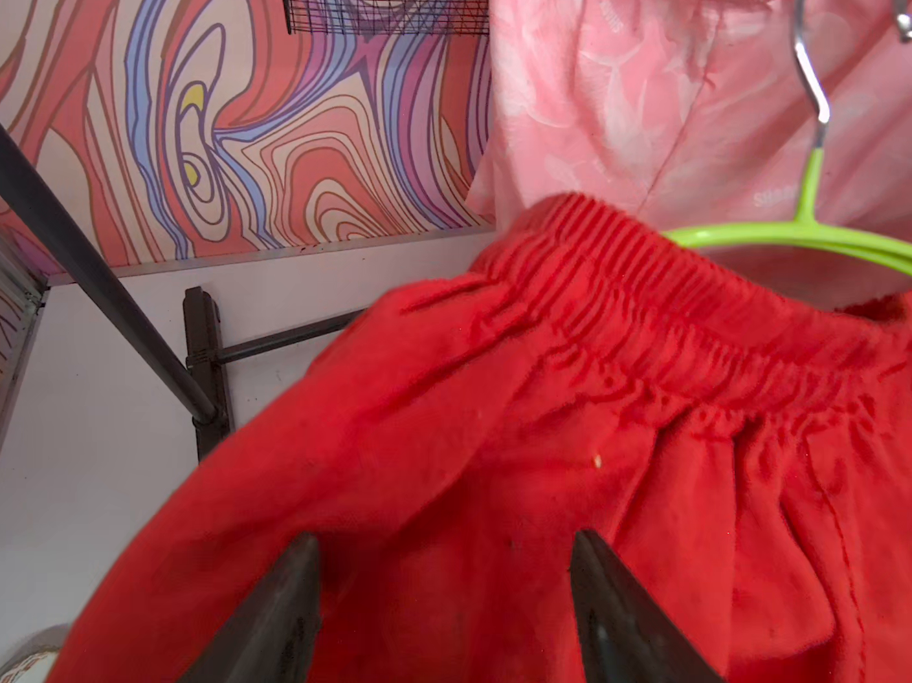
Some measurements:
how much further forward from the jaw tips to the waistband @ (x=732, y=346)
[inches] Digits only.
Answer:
1.5
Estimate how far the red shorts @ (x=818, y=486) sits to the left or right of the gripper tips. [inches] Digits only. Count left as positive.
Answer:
-4.4
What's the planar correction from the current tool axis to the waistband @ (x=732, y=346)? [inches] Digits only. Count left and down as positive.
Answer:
-3.1, -1.1
